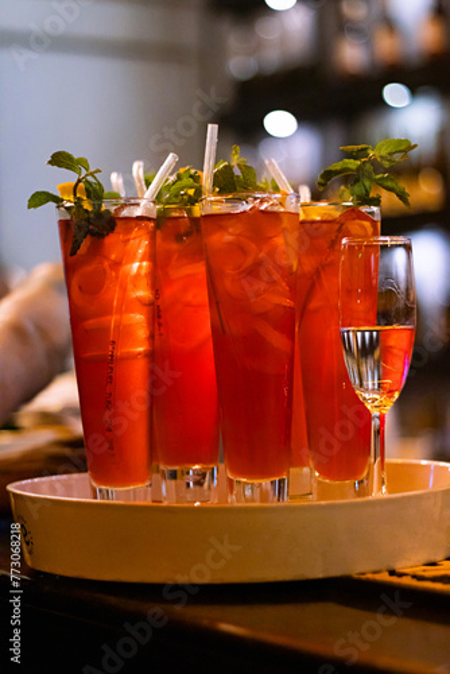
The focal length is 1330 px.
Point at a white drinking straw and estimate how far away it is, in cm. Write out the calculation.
Pixel: (209, 158)
Endpoints: (206, 196), (212, 124)
Apparent span = √((212 - 206)² + (196 - 124)²) = 72 px
Actual span ≈ 4.6 cm
Distance from the camera = focal length × actual span / apparent span = 1330 × 4.6 / 72 = 85.0 cm
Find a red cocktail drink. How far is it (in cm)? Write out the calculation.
Pixel: (115, 343)
Endpoints: (109, 202), (117, 494)
Apparent span = √((117 - 109)² + (494 - 202)²) = 292 px
Actual span ≈ 18.3 cm
Distance from the camera = focal length × actual span / apparent span = 1330 × 18.3 / 292 = 83.4 cm
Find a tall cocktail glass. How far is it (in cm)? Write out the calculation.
Pixel: (252, 334)
Endpoints: (249, 194), (258, 502)
Apparent span = √((258 - 249)² + (502 - 194)²) = 308 px
Actual span ≈ 18.7 cm
Distance from the camera = focal length × actual span / apparent span = 1330 × 18.7 / 308 = 80.8 cm
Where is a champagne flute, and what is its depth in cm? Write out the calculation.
Pixel: (377, 330)
Endpoints: (377, 239), (377, 492)
Apparent span = 492 - 239 = 253 px
Actual span ≈ 15.2 cm
Distance from the camera = focal length × actual span / apparent span = 1330 × 15.2 / 253 = 79.9 cm
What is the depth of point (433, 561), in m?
0.748
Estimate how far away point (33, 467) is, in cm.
96.9
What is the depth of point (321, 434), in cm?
85.1
